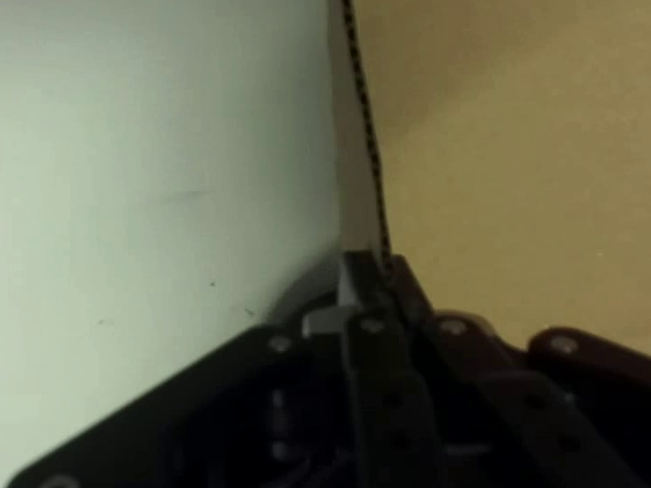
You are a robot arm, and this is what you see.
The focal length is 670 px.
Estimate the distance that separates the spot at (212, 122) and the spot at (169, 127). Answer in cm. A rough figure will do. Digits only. 2
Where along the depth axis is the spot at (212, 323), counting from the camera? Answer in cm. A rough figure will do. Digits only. 35
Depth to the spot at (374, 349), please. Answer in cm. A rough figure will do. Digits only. 12
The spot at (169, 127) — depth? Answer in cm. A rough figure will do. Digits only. 30
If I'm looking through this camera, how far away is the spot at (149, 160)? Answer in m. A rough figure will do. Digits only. 0.30
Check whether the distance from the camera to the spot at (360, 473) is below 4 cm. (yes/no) No.
